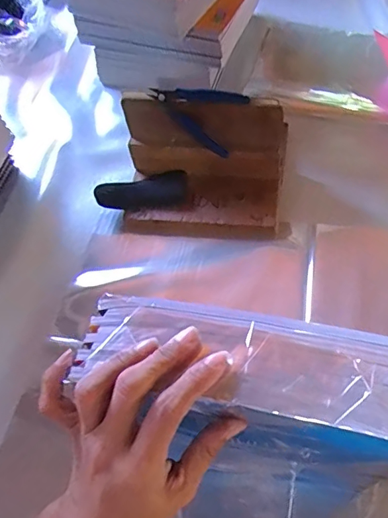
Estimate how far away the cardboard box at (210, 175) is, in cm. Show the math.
Endpoints: (128, 149), (286, 149)
Physical size ≈ 21.0 cm
Size in pixels = 286 − 128 = 158 px
Focal length ≈ 470 px
Depth = focal length × physical size ÷ size in pixels = 470 × 21.0 ÷ 158 = 62.5 cm
